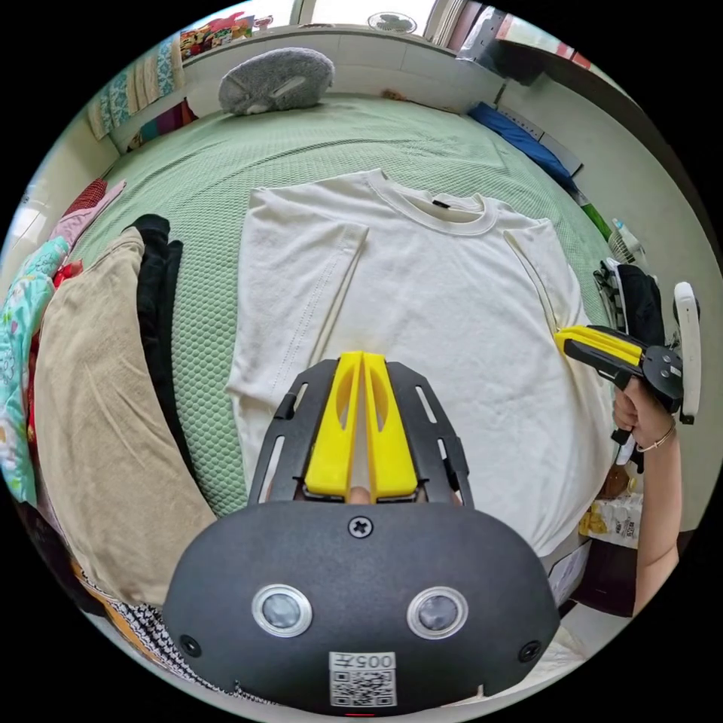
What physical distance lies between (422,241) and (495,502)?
29.1cm

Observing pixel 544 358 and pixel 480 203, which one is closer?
pixel 544 358

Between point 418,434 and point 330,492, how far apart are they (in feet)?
0.13

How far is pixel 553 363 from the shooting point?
0.20m

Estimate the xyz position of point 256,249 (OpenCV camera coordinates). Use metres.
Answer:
(-0.106, -0.115, 0.174)

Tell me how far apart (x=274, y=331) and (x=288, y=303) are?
2.9 cm

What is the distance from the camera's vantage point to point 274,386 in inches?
6.29

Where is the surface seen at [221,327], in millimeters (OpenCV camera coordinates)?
(-129, -36, 163)

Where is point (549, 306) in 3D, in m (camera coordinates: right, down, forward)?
(0.253, -0.083, 0.217)

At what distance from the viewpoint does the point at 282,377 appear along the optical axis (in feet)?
0.53

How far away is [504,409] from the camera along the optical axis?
0.19 meters

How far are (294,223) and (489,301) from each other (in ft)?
0.75

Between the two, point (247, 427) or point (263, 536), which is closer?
point (263, 536)

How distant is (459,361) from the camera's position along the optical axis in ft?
0.62

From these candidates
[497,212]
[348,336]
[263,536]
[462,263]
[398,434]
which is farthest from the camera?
[497,212]

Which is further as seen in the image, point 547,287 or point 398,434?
point 547,287

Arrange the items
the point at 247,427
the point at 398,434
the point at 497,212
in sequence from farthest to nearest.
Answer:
the point at 497,212, the point at 247,427, the point at 398,434

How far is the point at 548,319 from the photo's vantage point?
0.697ft

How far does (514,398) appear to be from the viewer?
189 millimetres

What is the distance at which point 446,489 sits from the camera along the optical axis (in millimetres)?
61

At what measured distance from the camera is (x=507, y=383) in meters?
0.19

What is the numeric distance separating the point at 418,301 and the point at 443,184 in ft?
0.80

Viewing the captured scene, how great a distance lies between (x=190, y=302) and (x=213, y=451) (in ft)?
0.47
